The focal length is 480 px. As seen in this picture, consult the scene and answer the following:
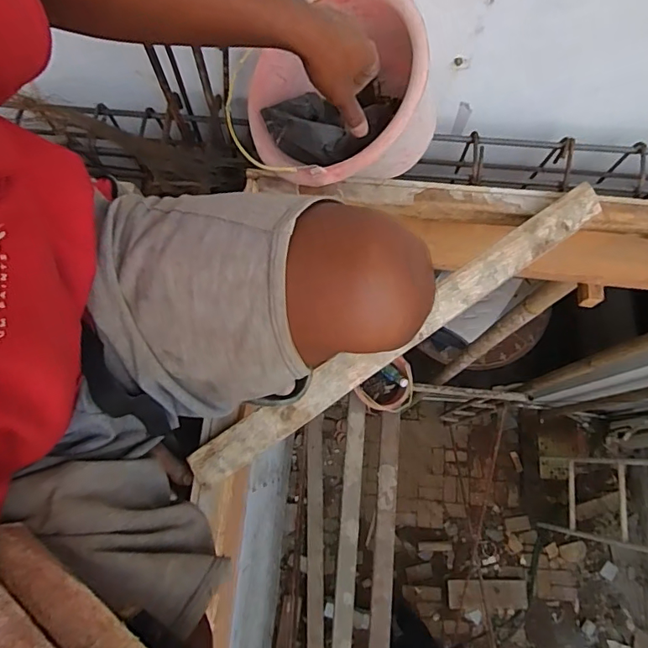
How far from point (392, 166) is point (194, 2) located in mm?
428

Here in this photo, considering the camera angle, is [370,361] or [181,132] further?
[181,132]

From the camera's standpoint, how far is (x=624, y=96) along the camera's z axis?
0.835 meters

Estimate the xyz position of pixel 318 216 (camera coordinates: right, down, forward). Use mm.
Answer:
(-4, -78, 355)

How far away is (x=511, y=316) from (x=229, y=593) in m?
1.196

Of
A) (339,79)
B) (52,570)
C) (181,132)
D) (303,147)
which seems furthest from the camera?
(181,132)

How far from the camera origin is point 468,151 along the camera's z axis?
3.195 ft

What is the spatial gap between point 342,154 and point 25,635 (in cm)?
61.9

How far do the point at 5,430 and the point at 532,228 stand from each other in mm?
746

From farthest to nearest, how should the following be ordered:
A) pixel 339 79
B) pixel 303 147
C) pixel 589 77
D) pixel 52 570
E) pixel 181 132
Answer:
1. pixel 181 132
2. pixel 589 77
3. pixel 303 147
4. pixel 339 79
5. pixel 52 570

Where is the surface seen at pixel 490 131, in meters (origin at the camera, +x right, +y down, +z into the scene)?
(0.320, -0.370, 0.930)

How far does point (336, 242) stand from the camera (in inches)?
13.25

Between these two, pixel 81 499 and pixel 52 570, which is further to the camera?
pixel 81 499

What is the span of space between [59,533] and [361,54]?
0.547 m

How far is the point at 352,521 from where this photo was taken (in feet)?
7.336

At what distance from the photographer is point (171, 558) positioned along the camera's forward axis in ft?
1.461

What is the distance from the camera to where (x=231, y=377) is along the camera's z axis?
0.455m

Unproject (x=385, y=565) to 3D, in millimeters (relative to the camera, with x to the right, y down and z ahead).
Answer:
(277, 1084, 2176)

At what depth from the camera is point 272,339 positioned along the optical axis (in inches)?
14.50

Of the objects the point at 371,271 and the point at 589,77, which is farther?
the point at 589,77

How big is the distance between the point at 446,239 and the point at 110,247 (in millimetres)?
730

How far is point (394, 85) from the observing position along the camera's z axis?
81.9 centimetres

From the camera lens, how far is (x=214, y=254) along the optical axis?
37.4 cm
